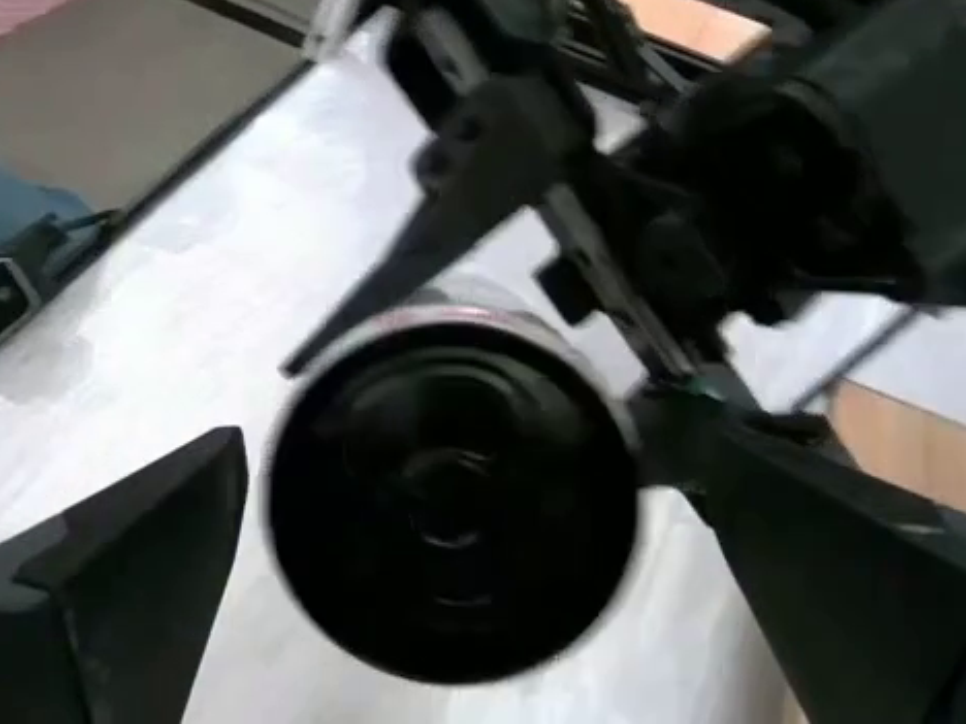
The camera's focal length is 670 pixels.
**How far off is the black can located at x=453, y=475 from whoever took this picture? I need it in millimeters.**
99 mm

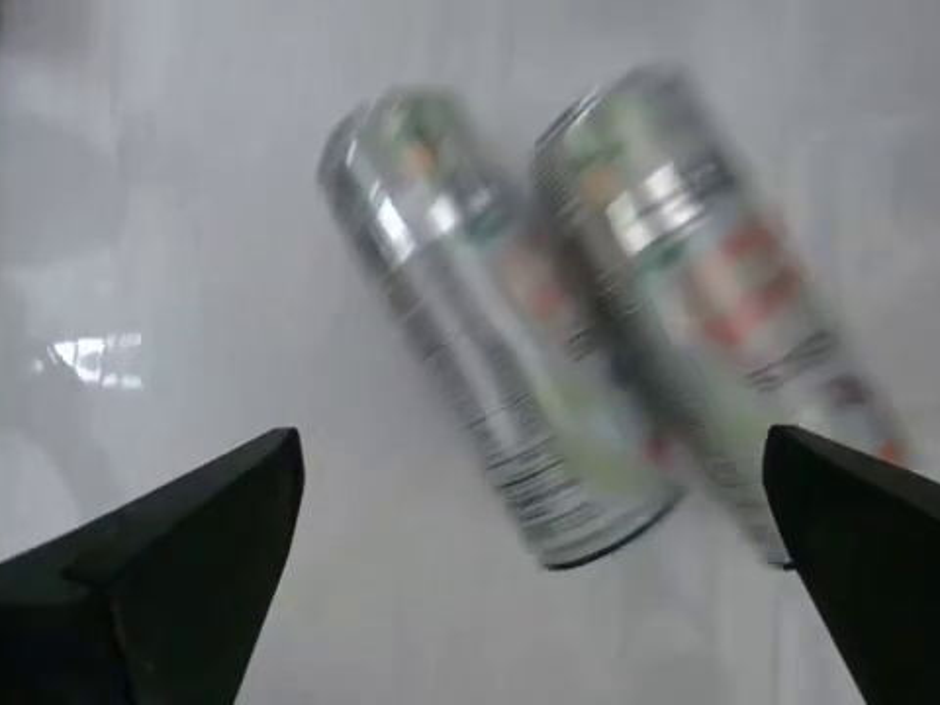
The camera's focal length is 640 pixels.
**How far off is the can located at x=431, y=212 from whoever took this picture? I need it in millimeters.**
189 mm

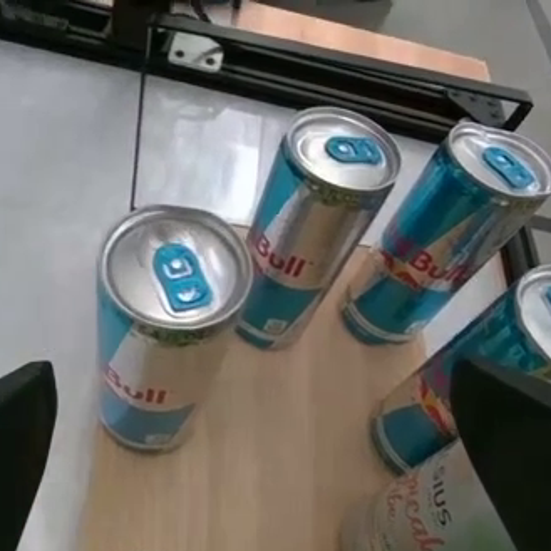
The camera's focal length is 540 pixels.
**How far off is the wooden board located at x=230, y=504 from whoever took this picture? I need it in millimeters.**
273 mm

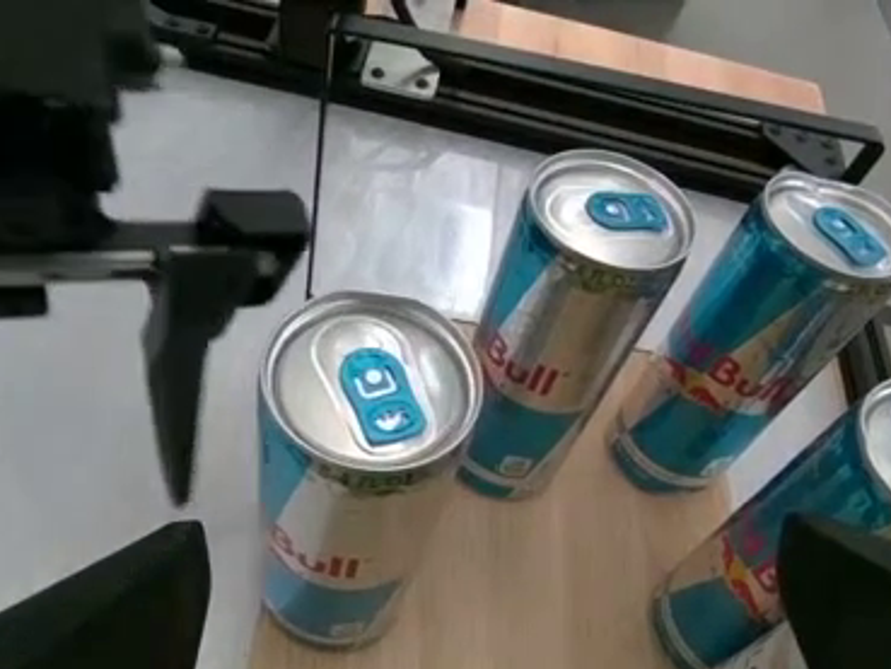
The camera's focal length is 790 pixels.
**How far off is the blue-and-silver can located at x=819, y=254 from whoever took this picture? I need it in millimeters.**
239 mm

